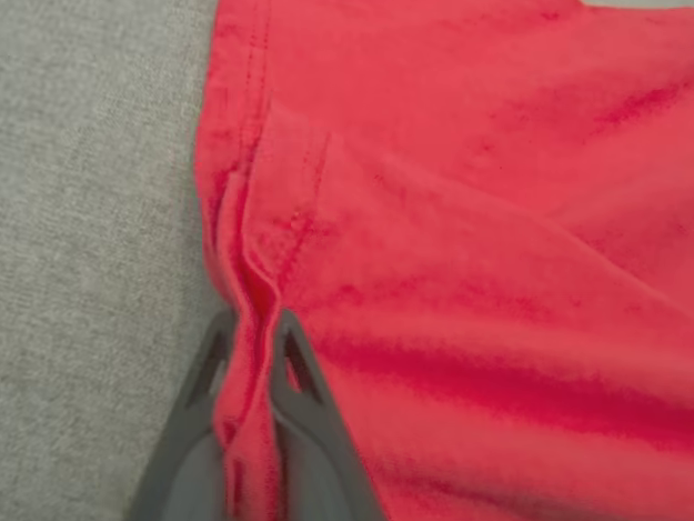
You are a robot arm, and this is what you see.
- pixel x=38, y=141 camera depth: 12.6 cm
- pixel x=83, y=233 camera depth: 11.8 cm
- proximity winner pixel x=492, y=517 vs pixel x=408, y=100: pixel x=492, y=517
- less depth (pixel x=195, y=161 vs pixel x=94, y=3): pixel x=195, y=161
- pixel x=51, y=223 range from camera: 11.6 cm
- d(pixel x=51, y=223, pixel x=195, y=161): 4.0 cm
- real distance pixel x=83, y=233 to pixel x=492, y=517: 11.2 cm
